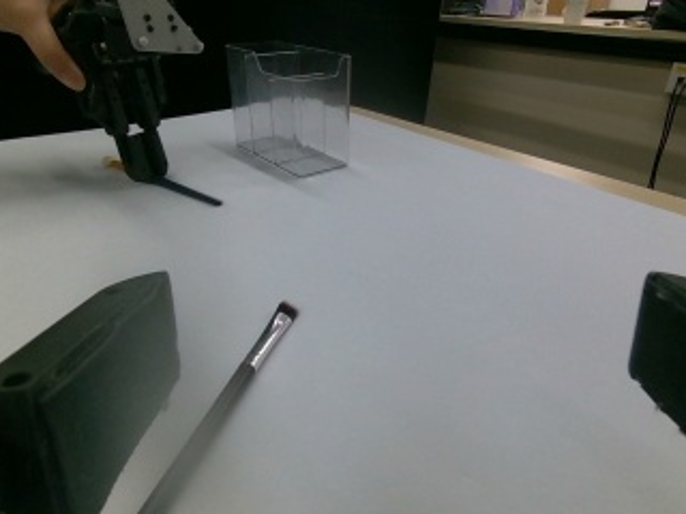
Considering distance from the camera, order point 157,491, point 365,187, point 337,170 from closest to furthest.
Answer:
point 157,491 < point 365,187 < point 337,170

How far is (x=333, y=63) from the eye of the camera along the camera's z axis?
415 millimetres

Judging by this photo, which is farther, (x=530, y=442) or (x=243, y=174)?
(x=243, y=174)

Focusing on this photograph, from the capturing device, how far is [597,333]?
23.4 cm

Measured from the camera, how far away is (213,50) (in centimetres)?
91.1

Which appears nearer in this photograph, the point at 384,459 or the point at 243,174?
the point at 384,459

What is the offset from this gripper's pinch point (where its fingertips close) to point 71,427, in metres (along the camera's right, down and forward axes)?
(-0.047, 0.015, -0.052)

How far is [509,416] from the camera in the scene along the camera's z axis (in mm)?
188

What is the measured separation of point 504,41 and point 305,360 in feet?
5.194

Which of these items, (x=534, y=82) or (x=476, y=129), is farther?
(x=476, y=129)

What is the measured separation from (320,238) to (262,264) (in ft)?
0.160

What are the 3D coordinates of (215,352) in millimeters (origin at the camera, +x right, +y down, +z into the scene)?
(-60, 45, 223)

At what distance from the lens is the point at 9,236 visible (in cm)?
32.6

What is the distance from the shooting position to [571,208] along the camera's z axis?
0.368 m

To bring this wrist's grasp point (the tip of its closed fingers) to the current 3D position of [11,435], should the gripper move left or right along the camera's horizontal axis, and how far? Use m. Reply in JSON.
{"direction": "left", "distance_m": 0.051}

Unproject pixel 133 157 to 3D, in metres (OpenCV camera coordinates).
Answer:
(-0.174, -0.083, 0.394)

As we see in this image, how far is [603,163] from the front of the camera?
1.404 m

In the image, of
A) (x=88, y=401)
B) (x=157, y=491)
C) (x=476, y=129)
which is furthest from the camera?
(x=476, y=129)

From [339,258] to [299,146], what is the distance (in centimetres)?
15.5

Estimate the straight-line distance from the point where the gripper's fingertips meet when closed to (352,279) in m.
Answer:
0.166

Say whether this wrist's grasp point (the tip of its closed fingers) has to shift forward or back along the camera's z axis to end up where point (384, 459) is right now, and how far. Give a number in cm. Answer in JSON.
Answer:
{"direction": "forward", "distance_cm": 5.9}

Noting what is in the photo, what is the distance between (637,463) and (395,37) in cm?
122.7

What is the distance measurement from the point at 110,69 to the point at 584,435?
396 millimetres

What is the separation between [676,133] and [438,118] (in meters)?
0.788

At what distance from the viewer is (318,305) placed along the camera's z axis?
10.09 inches

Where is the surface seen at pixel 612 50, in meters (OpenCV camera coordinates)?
(0.763, -0.587, 1.284)

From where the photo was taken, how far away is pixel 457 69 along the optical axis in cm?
165.2
